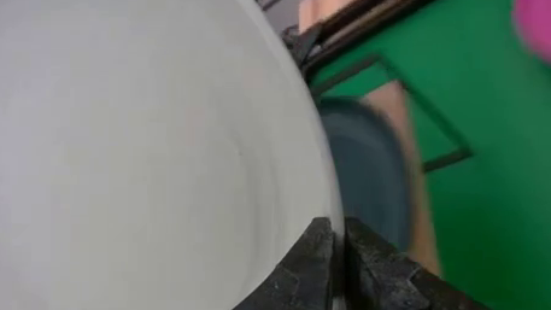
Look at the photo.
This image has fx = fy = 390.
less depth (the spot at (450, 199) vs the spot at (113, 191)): the spot at (113, 191)
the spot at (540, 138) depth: 32.6 centimetres
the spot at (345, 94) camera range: 52.2 centimetres
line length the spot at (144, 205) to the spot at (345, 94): 41.0 centimetres
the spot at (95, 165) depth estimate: 15.4 centimetres
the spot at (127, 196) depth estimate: 15.3 centimetres
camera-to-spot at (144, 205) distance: 15.2 centimetres
